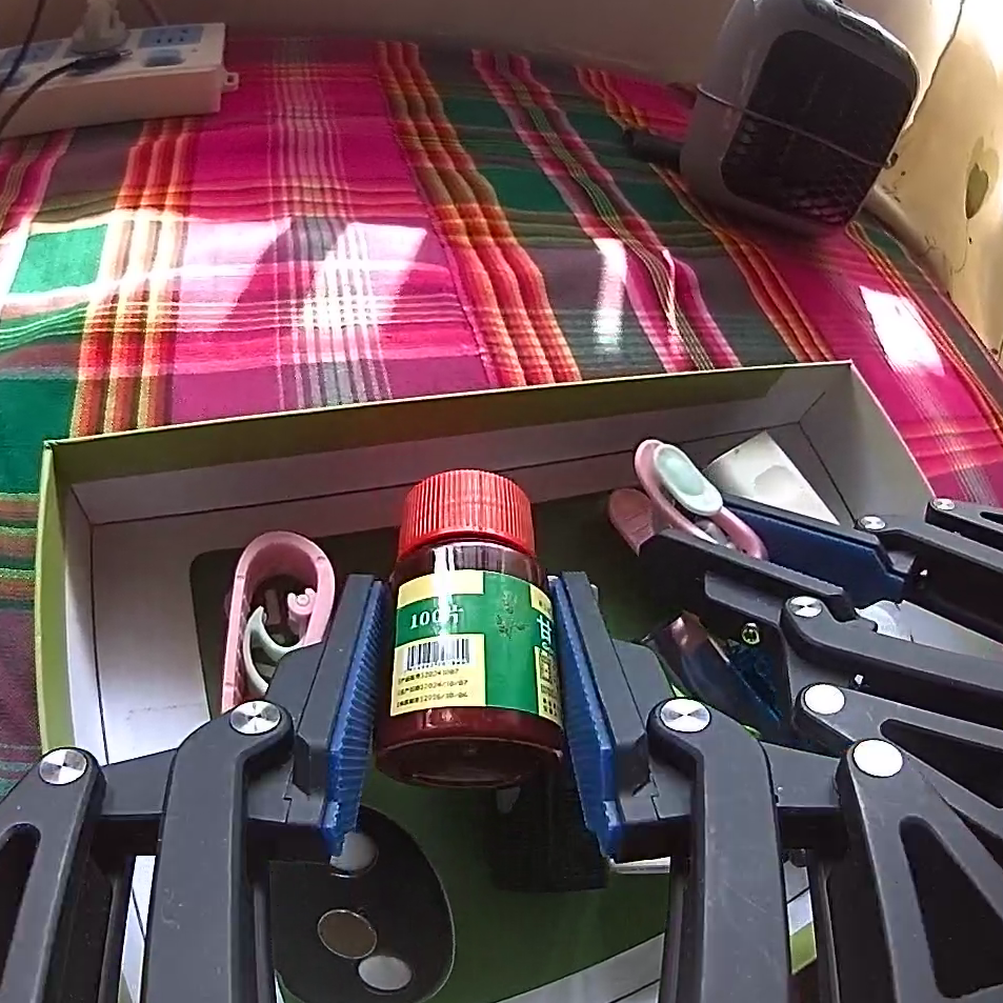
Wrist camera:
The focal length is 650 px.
Width of the red-capped bottle greater than 0.01 meters? Yes
For the green-rimmed shallow box and the red-capped bottle, which is farther from the camera? Of the green-rimmed shallow box and the red-capped bottle, the one with the larger depth is the green-rimmed shallow box.
